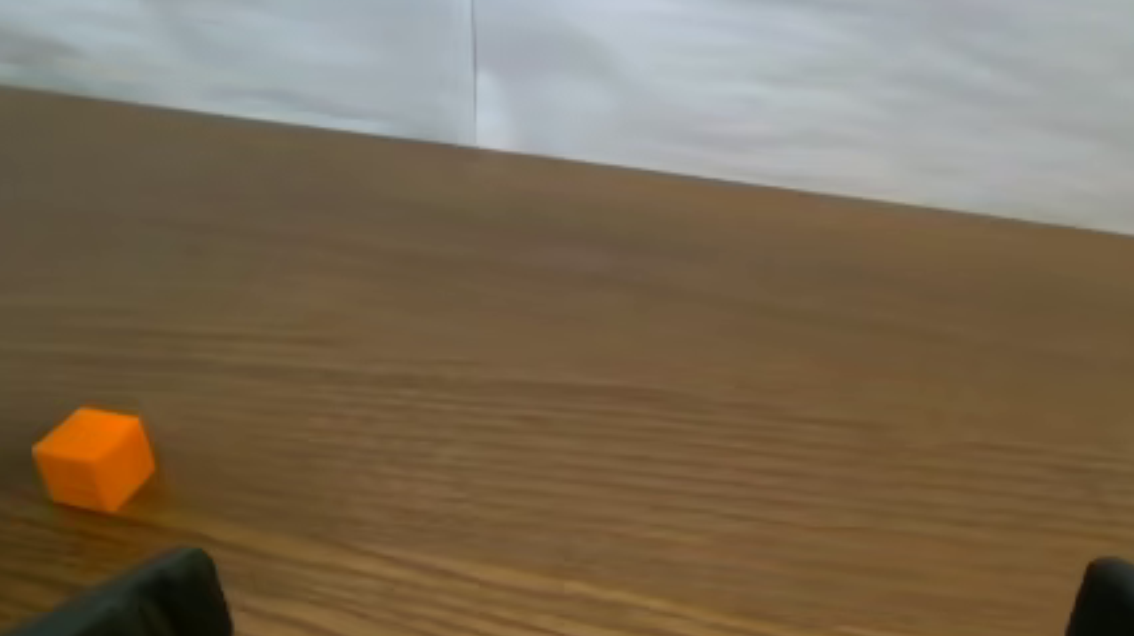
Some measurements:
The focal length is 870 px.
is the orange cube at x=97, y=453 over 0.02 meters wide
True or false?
true

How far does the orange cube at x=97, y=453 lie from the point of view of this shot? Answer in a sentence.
The orange cube at x=97, y=453 sits 320 millimeters from the camera.

